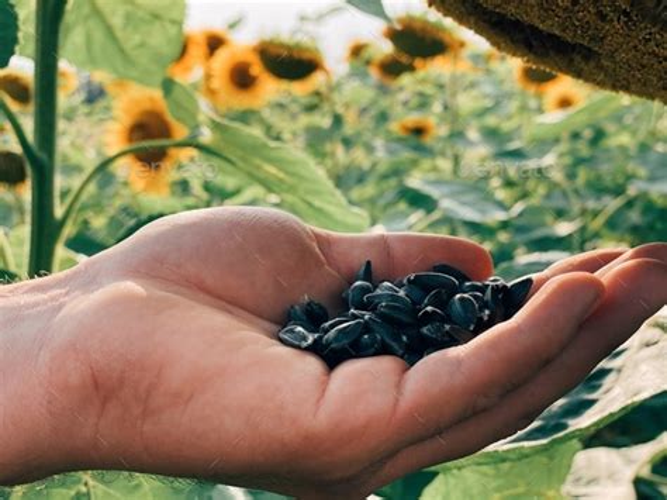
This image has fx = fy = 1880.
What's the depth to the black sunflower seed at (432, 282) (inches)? Close to 17.9 inches.
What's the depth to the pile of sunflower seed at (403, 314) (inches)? Close to 17.1 inches.
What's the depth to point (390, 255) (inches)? Close to 18.7 inches.
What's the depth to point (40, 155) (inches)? Close to 17.7 inches.
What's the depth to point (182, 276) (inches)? Close to 16.6 inches.
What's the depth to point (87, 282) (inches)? Close to 16.2 inches.
